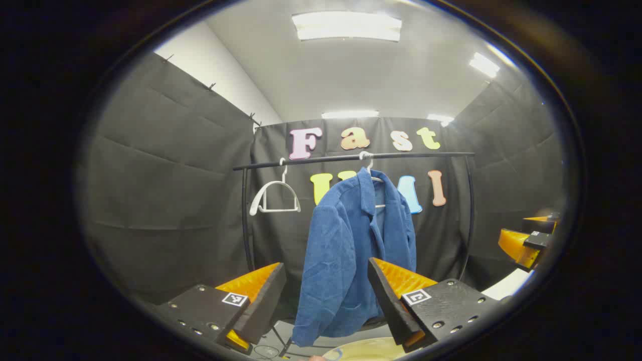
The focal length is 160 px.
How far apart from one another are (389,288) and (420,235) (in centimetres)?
100.3

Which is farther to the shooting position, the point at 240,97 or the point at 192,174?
the point at 240,97

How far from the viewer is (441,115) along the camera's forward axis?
7.148ft

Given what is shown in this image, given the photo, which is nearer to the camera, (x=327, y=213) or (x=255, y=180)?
(x=327, y=213)

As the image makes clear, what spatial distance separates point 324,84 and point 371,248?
8.323ft

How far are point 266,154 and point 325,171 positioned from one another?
54.4 centimetres

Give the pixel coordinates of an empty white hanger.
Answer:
(275, 195)

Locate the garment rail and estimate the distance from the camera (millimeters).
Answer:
(350, 158), 518 millimeters

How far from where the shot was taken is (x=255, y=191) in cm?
118.3

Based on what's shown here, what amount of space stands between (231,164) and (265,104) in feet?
5.545

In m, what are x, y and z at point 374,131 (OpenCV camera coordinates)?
(0.449, -0.490, 1.226)

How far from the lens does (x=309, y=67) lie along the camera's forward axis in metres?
1.696

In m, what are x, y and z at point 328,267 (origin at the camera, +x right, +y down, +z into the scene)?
(0.017, 0.216, 0.311)

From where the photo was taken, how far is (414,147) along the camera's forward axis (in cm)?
101.2

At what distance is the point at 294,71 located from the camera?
175.3 centimetres

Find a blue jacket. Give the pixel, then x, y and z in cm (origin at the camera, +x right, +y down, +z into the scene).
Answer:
[346, 250], at (6.2, 18.4, 34.6)

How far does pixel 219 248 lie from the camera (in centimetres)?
78.6

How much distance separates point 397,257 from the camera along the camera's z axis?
39.2cm

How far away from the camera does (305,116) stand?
285.2 centimetres

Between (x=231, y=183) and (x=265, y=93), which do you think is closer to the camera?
(x=231, y=183)
